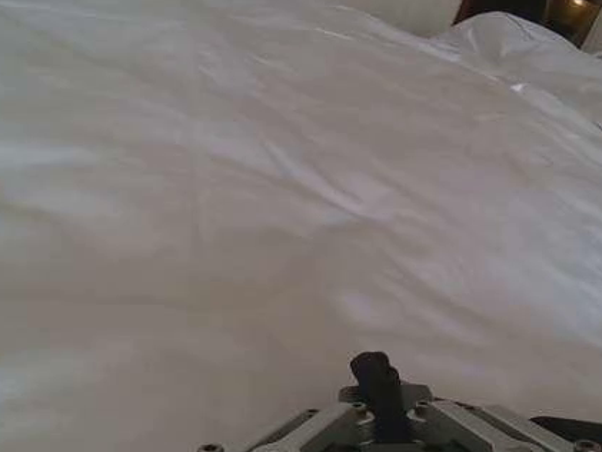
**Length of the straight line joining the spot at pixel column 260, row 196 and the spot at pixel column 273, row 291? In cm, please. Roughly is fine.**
9

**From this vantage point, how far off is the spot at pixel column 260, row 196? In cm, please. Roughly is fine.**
35

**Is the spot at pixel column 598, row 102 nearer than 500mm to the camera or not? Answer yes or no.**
no

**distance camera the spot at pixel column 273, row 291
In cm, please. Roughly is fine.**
27

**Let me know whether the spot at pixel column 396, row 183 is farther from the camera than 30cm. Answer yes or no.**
yes

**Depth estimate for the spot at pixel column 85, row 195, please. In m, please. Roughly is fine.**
0.29

